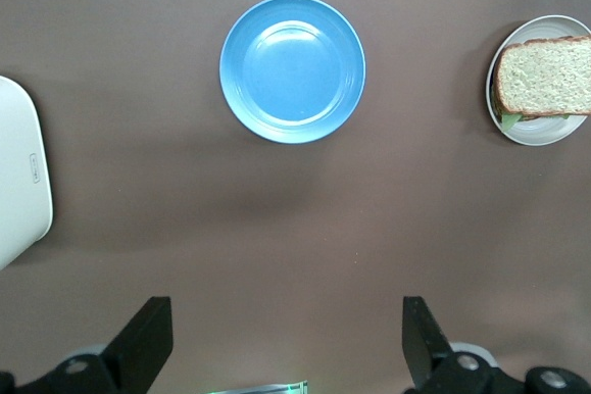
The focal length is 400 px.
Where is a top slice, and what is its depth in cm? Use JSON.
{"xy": [545, 77], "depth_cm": 56.4}
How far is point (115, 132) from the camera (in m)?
0.547
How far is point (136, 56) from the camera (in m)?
0.527
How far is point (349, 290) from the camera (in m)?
0.672
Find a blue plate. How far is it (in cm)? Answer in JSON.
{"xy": [293, 56], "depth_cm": 55.3}
